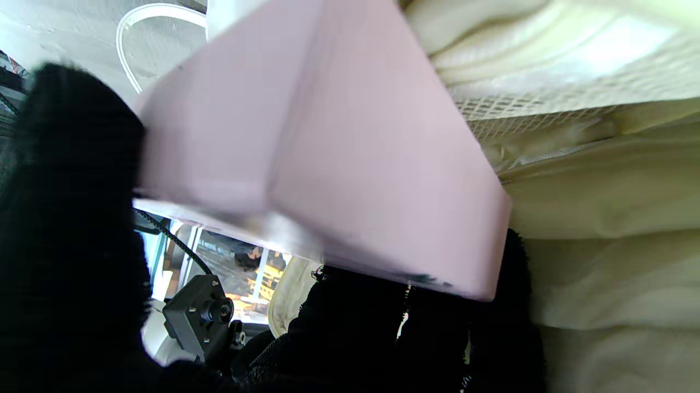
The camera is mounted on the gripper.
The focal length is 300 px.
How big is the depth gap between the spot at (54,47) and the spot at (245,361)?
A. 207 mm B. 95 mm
B

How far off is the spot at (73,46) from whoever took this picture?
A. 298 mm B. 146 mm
A

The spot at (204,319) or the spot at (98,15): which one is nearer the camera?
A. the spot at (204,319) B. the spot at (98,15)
A

